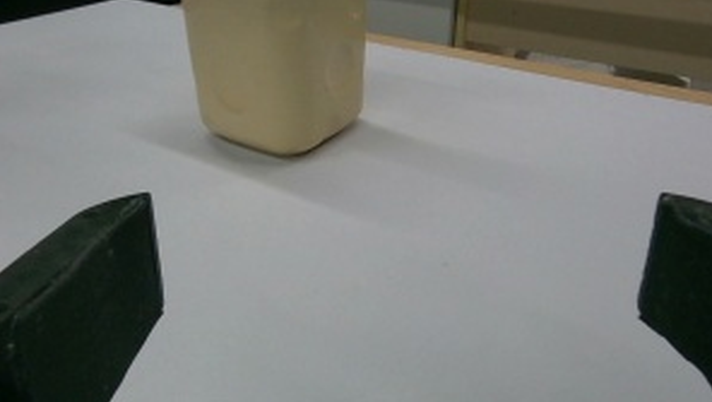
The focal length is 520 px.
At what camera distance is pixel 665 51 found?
1270 millimetres

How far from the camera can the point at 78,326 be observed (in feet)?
0.225

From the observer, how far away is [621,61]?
52.60 inches

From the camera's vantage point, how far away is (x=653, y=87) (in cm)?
44.3

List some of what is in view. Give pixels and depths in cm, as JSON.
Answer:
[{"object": "cup", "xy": [273, 37], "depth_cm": 25.3}]

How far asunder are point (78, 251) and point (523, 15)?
4.971ft

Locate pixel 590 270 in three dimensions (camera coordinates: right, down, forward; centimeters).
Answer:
(9.7, 2.9, 21.7)

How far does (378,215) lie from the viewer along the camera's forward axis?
0.822ft

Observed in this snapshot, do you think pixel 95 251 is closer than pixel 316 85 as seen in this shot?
Yes

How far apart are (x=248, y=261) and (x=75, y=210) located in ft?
0.333

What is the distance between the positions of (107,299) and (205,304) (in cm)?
13.0

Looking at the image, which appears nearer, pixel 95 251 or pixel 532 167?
pixel 95 251

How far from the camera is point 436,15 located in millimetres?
1491

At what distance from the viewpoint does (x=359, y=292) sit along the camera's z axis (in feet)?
0.677

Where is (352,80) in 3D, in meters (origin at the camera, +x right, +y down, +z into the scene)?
(-0.002, -0.071, 0.306)

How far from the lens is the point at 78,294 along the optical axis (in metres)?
0.068

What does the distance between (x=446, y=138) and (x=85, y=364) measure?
0.273 meters

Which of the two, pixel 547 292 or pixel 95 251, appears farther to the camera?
pixel 547 292
